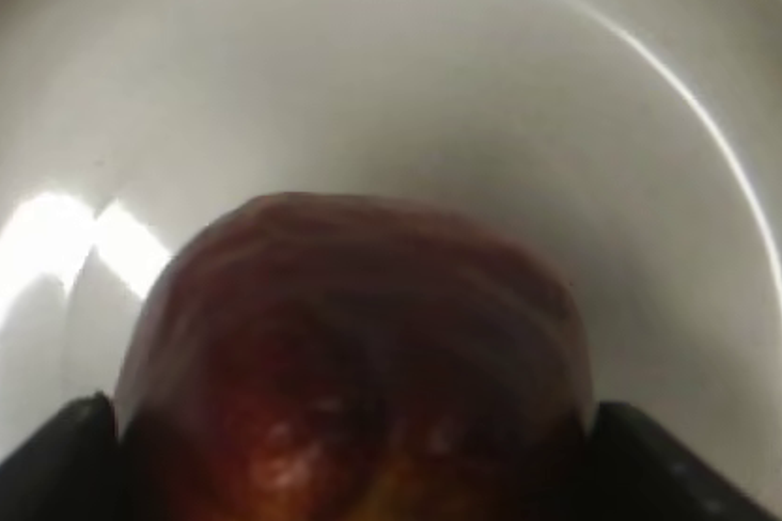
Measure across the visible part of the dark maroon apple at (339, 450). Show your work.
True size ≈ 5.4 cm
Edge pixels: (126, 450), (581, 450)
Size in the image = 581 - 126 = 455 px
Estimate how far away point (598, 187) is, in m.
0.190
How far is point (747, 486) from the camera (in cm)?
19.0
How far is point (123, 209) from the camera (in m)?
0.183
